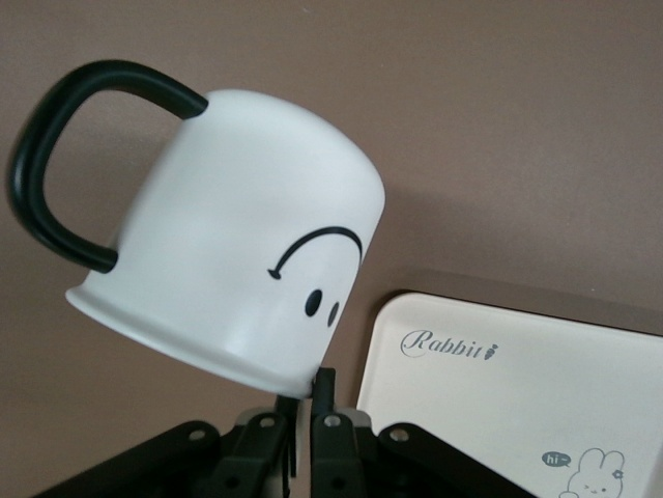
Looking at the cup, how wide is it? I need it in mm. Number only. 98
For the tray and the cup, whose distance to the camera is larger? tray
